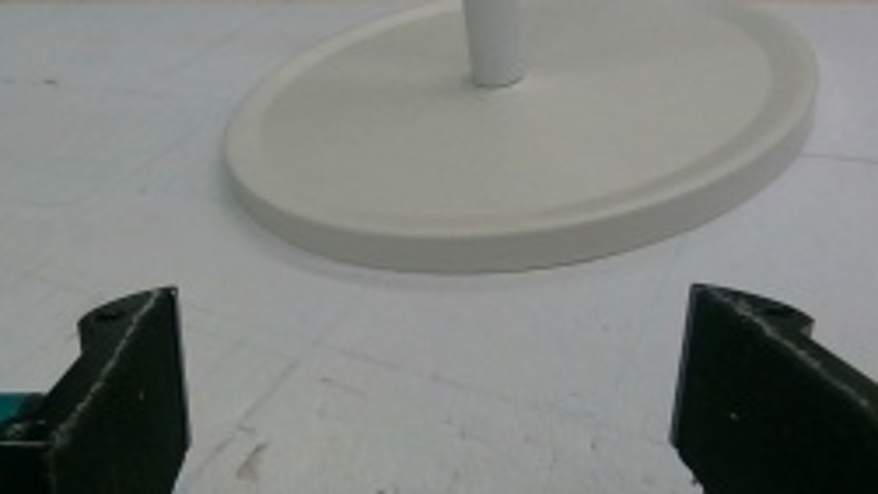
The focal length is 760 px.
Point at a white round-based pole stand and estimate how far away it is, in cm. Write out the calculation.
Position in the image: (421, 162)
Edge pixels: (232, 126), (809, 126)
Apparent size = 809 - 232 = 577 px
True size ≈ 19.2 cm
Distance from the camera = focal length × true size / apparent size = 760 × 19.2 / 577 = 25.3 cm
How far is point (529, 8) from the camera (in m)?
0.330
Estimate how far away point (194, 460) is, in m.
0.172
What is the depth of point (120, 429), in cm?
7.9
